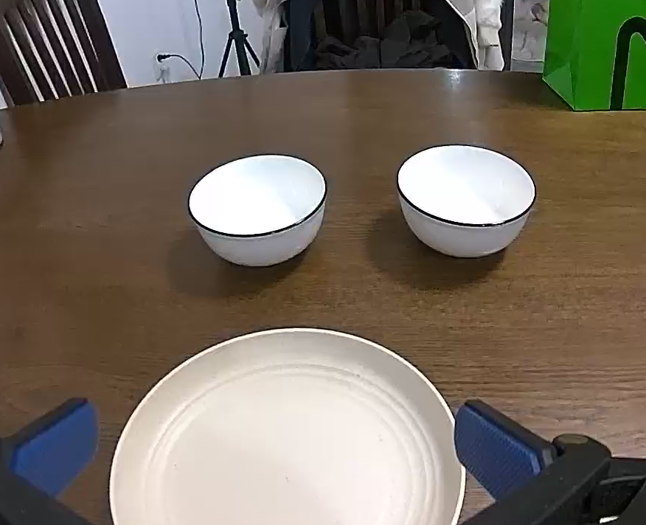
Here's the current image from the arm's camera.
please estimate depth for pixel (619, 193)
20.7 inches
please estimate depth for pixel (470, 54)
55.5 inches
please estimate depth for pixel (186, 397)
13.4 inches
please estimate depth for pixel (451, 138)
24.4 inches
